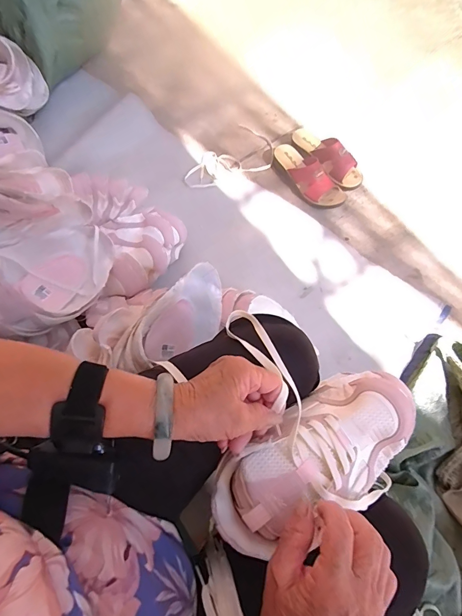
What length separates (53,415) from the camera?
25.3 centimetres

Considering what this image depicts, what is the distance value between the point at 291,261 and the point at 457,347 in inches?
16.19

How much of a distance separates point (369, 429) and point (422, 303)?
60.0 centimetres

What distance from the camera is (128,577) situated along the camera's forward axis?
26.6 cm

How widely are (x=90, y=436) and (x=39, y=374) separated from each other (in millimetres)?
59

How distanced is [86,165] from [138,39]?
0.487 metres

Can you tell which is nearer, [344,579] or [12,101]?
[344,579]

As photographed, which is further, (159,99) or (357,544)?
(159,99)

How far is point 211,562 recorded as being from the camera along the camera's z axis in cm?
36.7

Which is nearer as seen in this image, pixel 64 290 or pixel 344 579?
pixel 344 579

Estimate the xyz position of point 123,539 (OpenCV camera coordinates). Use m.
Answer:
(-0.086, 0.185, 0.287)

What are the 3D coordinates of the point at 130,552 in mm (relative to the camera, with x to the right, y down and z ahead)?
(-79, 192, 282)

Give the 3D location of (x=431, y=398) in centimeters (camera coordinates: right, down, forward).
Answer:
(41.5, 18.8, 74.3)

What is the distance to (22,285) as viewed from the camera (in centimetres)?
62.3

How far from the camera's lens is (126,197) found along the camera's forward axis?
78.1cm

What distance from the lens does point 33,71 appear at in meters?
0.909

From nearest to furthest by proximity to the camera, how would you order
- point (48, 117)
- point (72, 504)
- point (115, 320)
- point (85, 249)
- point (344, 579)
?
point (344, 579)
point (72, 504)
point (115, 320)
point (85, 249)
point (48, 117)

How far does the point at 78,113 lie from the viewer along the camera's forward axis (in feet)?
3.403

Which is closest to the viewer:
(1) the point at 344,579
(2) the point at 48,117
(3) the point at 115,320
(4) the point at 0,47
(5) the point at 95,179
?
(1) the point at 344,579

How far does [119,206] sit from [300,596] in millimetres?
729

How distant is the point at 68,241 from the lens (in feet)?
2.118

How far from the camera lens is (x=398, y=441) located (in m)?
0.351

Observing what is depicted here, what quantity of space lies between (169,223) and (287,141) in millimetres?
442
